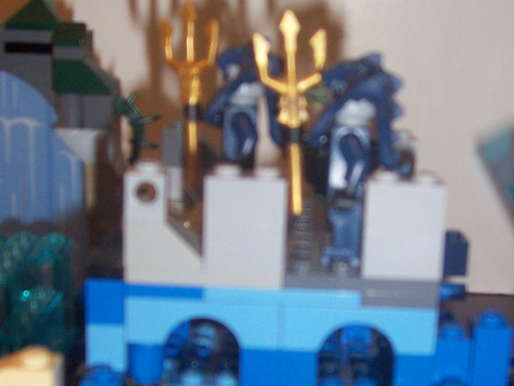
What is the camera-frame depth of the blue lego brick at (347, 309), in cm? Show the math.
Edge pixels: (280, 319), (437, 325)
Physical size parallel to the image plane: about 3.3 cm
Apparent size = sqrt((437 - 280)^2 + (325 - 319)^2) = 157 px
Focal length: about 1010 px
Distance from the camera = focal length * physical size / apparent size = 1010 * 3.3 / 157 = 21.2 cm
